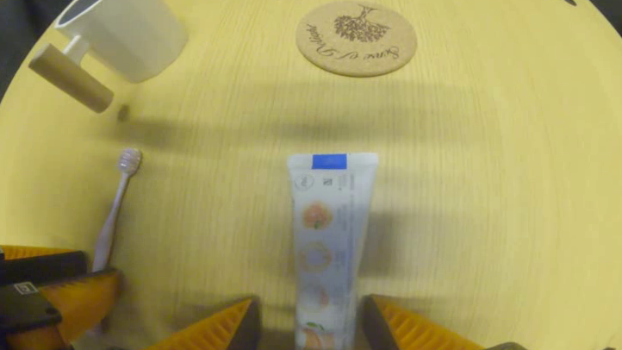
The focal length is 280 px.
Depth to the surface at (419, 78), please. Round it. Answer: about 16 cm
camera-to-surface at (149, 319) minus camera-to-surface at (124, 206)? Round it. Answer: about -2 cm
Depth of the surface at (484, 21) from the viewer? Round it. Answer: about 18 cm
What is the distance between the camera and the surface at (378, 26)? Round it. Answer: about 18 cm
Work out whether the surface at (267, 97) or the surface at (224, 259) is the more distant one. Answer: the surface at (267, 97)
